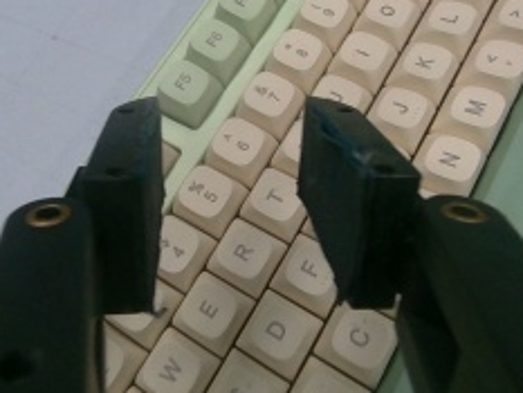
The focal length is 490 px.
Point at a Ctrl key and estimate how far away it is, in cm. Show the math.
Location: (187, 86)
Edge pixels: (158, 74), (210, 109)
Size in pixels = sqrt((210 - 158)**2 + (109 - 74)**2) = 63 px
Physical size ~ 2.1 cm
Depth = focal length * physical size / size in pixels = 490 * 2.1 / 63 = 16.3 cm
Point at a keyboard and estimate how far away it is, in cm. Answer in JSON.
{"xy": [470, 16], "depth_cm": 15.5}
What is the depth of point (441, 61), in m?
0.151
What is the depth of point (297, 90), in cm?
15.7
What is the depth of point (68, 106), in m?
0.220
